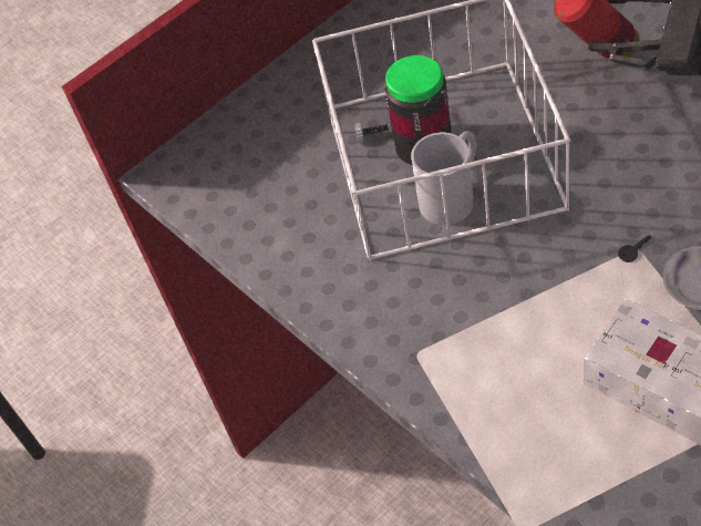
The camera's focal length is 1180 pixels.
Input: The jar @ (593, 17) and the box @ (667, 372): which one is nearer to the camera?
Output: Looks like the box.
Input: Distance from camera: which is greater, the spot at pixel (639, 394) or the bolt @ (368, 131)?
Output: Probably the bolt @ (368, 131).
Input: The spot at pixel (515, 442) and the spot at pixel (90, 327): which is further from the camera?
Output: The farther one is the spot at pixel (90, 327).
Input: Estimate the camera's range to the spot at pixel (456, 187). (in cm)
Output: Estimated at 149cm.
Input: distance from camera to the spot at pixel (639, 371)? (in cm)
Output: Roughly 131cm from the viewpoint.
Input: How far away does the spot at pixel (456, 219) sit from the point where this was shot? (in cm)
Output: The camera is 154cm from the spot at pixel (456, 219).
